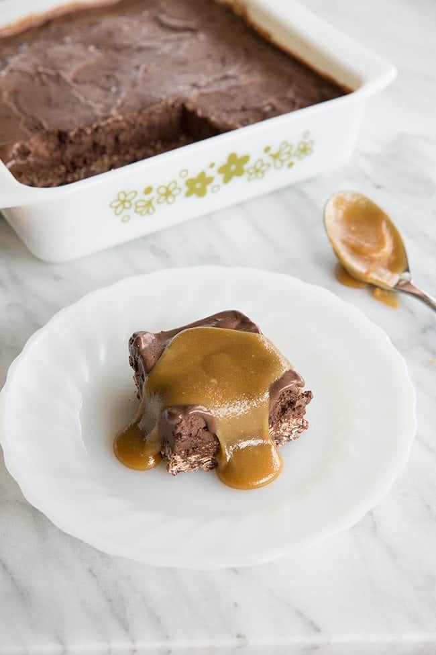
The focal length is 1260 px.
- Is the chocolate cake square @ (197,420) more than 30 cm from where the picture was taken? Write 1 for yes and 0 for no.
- 1
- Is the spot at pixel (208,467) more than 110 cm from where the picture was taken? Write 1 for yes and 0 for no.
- 0
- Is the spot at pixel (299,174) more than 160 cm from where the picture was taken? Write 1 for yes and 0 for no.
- 0
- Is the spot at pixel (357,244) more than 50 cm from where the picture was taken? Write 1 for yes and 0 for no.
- 1
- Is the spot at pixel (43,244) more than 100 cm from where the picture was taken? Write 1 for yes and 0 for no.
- 0
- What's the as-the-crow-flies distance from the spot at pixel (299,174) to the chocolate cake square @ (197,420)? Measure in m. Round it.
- 0.22 m
